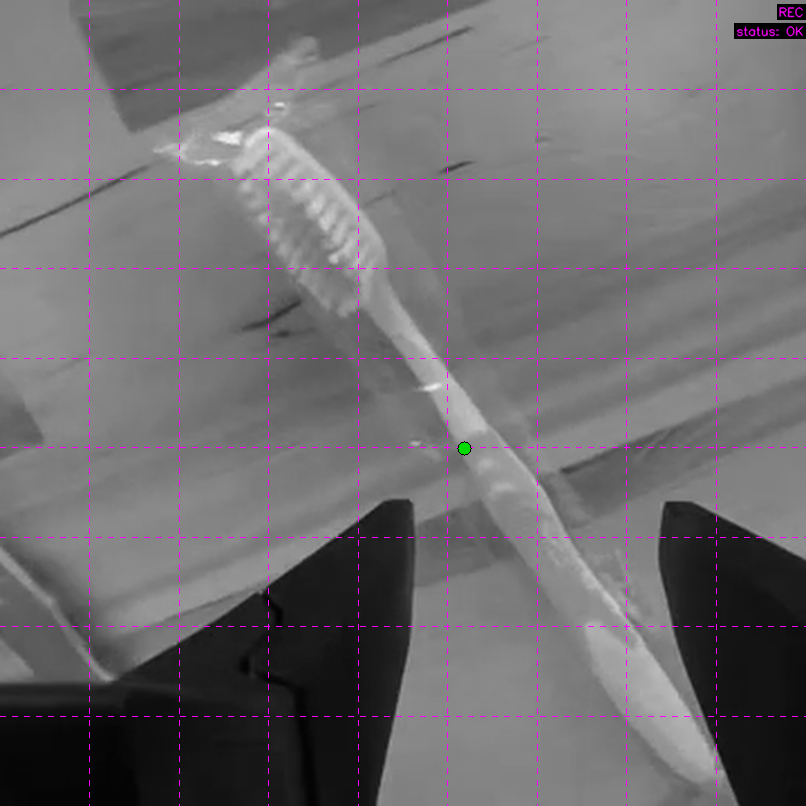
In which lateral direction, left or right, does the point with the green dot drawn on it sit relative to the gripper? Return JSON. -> {"estimate": "left"}
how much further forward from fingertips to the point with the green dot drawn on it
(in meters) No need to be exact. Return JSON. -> {"estimate_m": 0.05}
